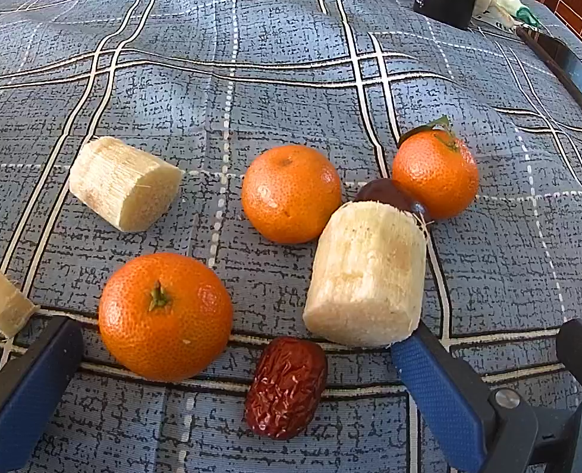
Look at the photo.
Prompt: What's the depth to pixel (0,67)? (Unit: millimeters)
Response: 181 millimeters

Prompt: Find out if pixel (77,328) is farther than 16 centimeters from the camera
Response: No

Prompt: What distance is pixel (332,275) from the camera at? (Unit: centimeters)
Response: 9.5 centimeters

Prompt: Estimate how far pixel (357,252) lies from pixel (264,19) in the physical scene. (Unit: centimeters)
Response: 18.0 centimeters

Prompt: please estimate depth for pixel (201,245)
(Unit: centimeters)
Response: 12.8 centimeters

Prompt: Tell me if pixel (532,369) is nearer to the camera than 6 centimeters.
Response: No

